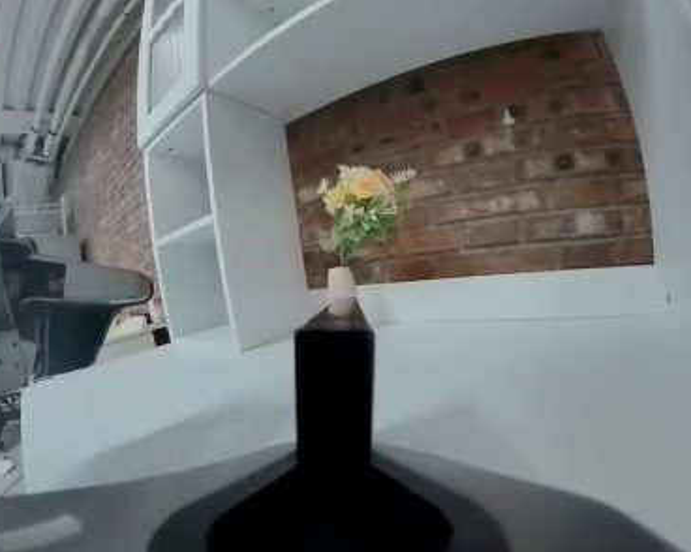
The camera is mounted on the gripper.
Prompt: Need depth of the surface at (391, 92) from the camera.
Response: 0.588 m

Prompt: How far does the surface at (436, 211) lie from the point of view of this shot?
Response: 0.581 m

Prompt: The surface at (243, 115) nearer to the lens than the surface at (265, 429)? Return a boolean.
Response: False

Prompt: What is the depth value of the surface at (271, 136)?
Response: 0.594 m

